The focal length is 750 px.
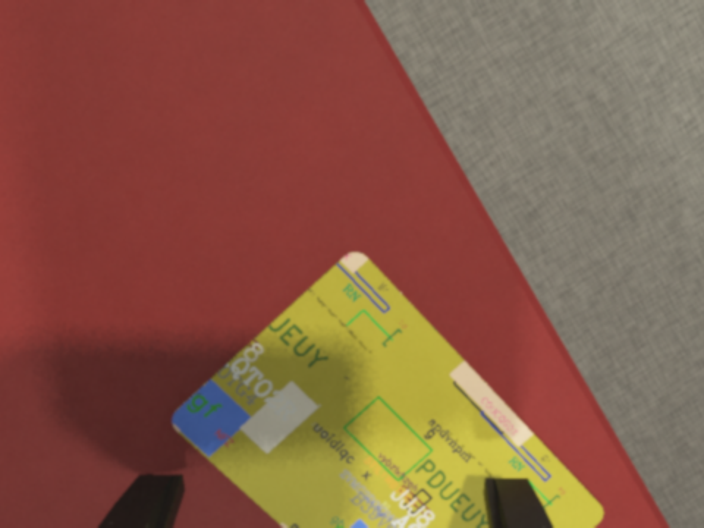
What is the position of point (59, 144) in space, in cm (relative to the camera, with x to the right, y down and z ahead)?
(-5.6, -2.3, 14.5)

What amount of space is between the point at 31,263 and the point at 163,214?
27 mm

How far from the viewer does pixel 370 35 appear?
0.145 meters

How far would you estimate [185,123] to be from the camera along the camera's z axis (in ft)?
0.478

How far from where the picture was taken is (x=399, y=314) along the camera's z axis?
0.156 metres

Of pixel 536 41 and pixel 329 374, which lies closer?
pixel 329 374

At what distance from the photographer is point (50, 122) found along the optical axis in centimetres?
14.4

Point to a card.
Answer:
[367,418]

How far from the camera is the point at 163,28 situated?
14.2cm

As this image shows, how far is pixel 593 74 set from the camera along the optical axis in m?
0.859

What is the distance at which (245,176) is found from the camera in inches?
5.86

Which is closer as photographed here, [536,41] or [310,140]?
[310,140]

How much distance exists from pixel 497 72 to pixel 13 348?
77.4 cm

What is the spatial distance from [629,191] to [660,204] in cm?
4.4

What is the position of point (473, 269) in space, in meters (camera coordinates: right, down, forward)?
(0.025, 0.001, 0.156)

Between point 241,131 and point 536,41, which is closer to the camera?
point 241,131

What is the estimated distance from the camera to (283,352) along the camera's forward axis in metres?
0.156
